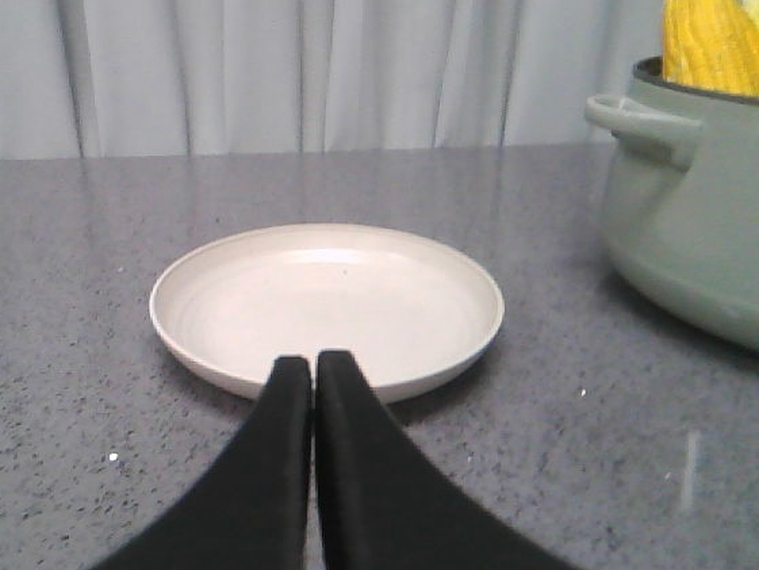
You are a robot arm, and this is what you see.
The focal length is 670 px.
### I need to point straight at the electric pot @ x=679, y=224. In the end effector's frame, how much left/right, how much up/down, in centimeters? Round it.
Right by 20 cm, down by 6 cm.

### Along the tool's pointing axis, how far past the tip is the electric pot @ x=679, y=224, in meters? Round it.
0.24 m.

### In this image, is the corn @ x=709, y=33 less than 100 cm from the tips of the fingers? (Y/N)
Y.

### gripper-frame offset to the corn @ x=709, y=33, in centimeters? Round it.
Right by 24 cm, up by 3 cm, forward by 31 cm.

